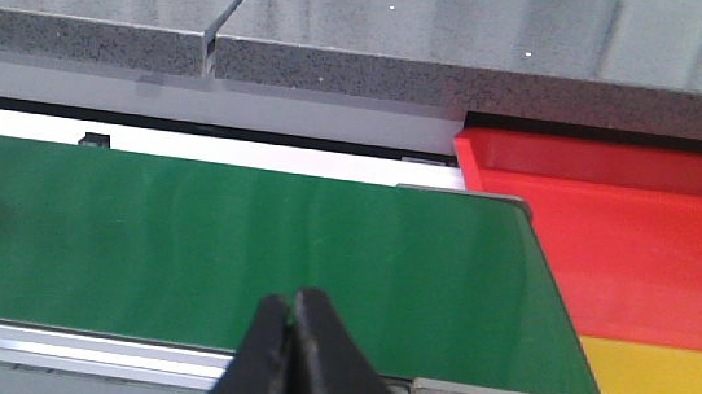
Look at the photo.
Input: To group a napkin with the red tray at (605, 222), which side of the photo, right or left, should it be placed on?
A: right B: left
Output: A
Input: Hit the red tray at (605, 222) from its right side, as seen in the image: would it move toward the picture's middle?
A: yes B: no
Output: A
